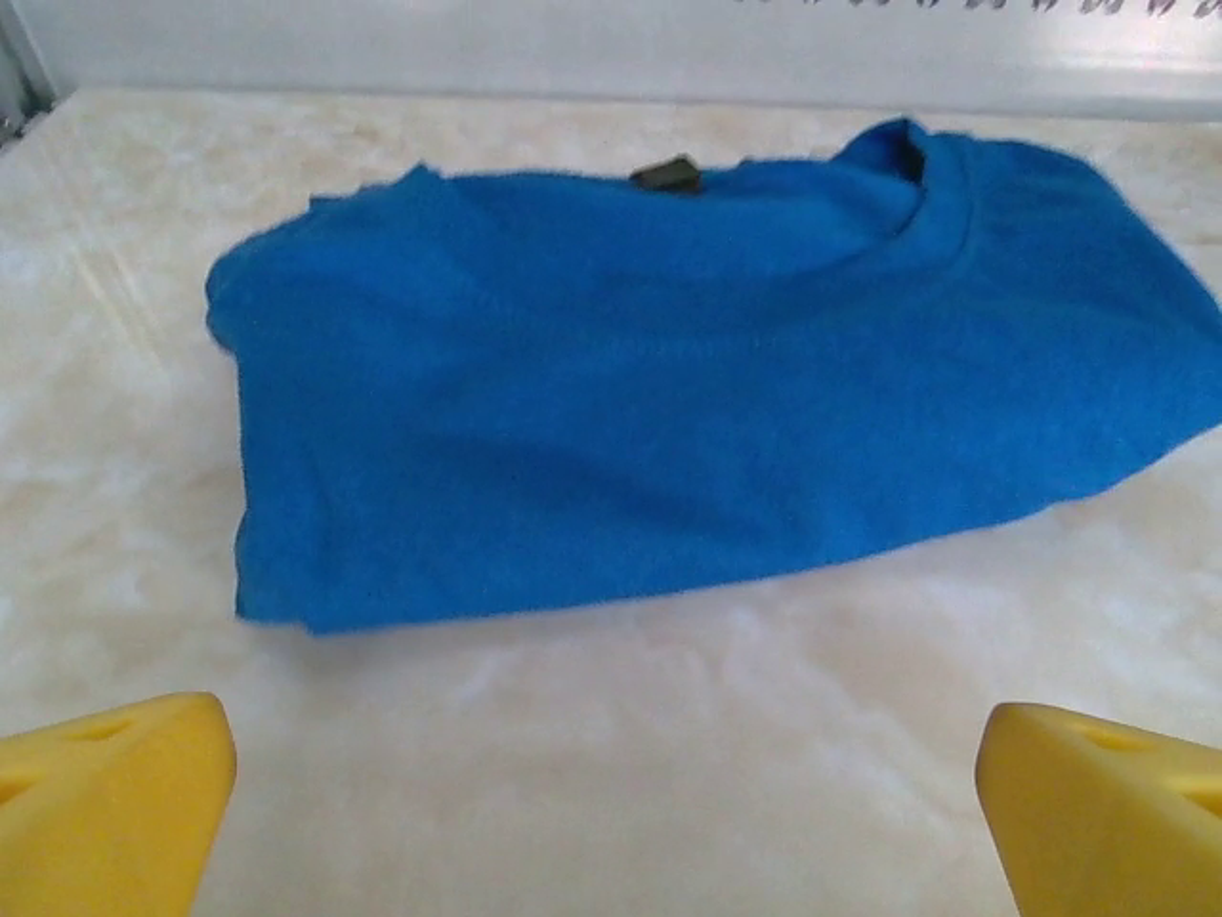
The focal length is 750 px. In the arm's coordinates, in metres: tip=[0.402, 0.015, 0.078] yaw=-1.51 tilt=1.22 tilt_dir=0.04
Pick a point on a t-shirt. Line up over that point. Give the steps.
T-shirt: at (707, 383)
Where the gripper would land: (584, 886)
Offset right in the image ≈ 0.024 m
Offset up in the image ≈ 0.093 m
Image right, in the arm's axes = (cos(yaw), sin(yaw)) = (cos(-1.51), sin(-1.51)) = (0.061, -0.998)
Image up, in the arm's axes = (-sin(yaw), cos(yaw)) = (0.998, 0.061)
Move = offset right × image right + offset up × image up = 0.024 × (0.061, -0.998) + 0.093 × (0.998, 0.061) = (0.094, -0.018) m
Target = tip + move = (0.402, 0.015) + (0.094, -0.018) = (0.496, -0.003) m
Length of the move = √(0.094² + (-0.018)²) = 0.096 m
Lined up to begin with (within 0.02 m)? 0.096 ≥ 0.02, so no
